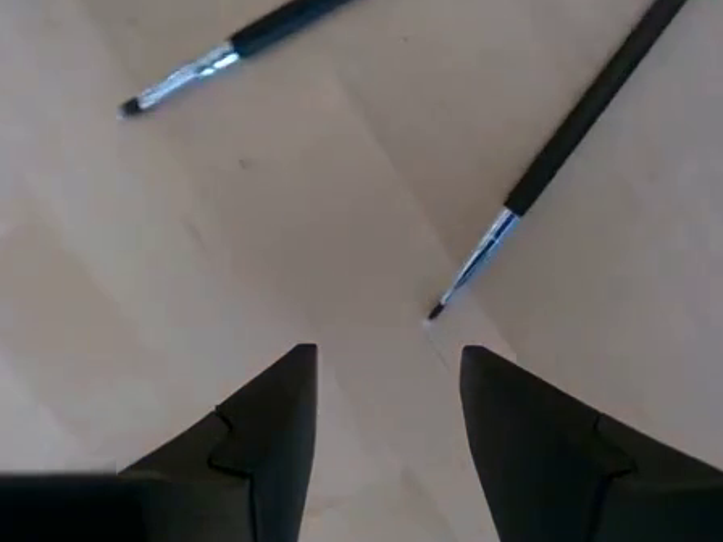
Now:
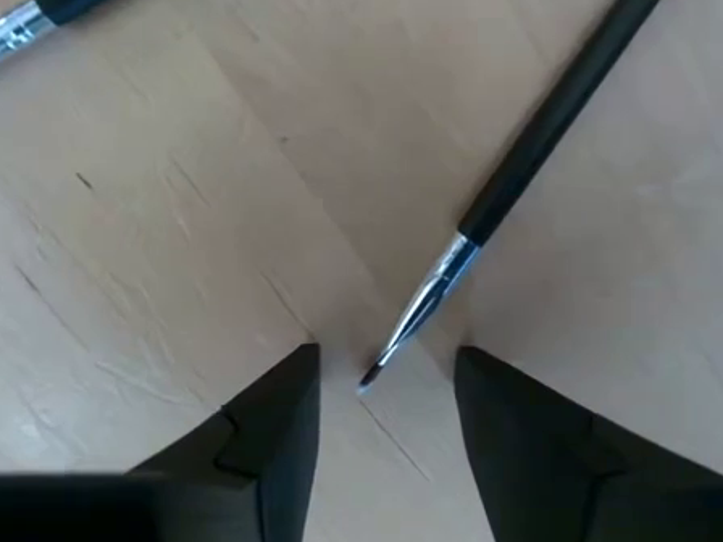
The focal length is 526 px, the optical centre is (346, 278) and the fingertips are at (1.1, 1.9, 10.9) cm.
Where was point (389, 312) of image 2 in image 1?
[452, 265]
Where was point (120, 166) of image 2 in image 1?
[265, 155]
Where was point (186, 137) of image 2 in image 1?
[311, 137]
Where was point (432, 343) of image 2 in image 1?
[480, 290]
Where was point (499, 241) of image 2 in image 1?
[535, 215]
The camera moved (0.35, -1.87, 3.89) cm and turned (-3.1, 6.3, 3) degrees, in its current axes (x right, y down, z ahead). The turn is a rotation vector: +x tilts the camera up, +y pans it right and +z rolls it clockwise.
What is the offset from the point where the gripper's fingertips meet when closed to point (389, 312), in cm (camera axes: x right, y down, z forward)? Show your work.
In image 1: (452, 265)
Lens distortion: small
With the camera's turn undone = (452, 265) rotated by (3.1, -6.3, -3) degrees = (392, 233)
Parallax in y = 233 − 312 = -79 px
Pixels from centre = 233 − 278 = -45 px
Depth = (focal length × move down − pixels from centre × move ahead) ÷ parallax = (526 × (-1.87) − (-45) × 3.89) ÷ (-79) = (-983.62 − (-175.05)) ÷ (-79) = -808.57 ÷ (-79) = 10.2 cm
Right of the camera = (x − centre x) × depth ÷ focal length = (389 − 346) × 10.2 ÷ 526 = 0.8 cm
Down from the camera = (y − centre y) × depth ÷ focal length = (312 − 278) × 10.2 ÷ 526 = 0.7 cm
From the fingertips = (right, down, depth) − fingertips = (0.8, 0.7, 10.2) − (1.1, 1.9, 10.9) = (-0.3, -1.2, -0.7) cm
Between the fingers? maybe
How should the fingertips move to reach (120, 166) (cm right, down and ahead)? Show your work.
In image 1: (265, 155)
Lens distortion: small
With the camera's turn undone = (265, 155) rotated by (3.1, -6.3, -3) degrees = (195, 127)
Parallax in x = 195 − 120 = 75 px
Pixels from centre = 195 − 346 = -151 px
Depth = (focal length × move right − pixels from centre × move ahead) ÷ parallax = (526 × 0.35 − (-151) × 3.89) ÷ 75 = (184.1 − (-587.39)) ÷ 75 = 771.49 ÷ 75 = 10.3 cm
Right of the camera = (x − centre x) × depth ÷ focal length = (120 − 346) × 10.3 ÷ 526 = -4.4 cm
Down from the camera = (y − centre y) × depth ÷ focal length = (166 − 278) × 10.3 ÷ 526 = -2.2 cm
From the fingertips = (right, down, depth) − fingertips = (-4.4, -2.2, 10.3) − (1.1, 1.9, 10.9) = (-5.5, -4.1, -0.6) cm
Between the fingers? no
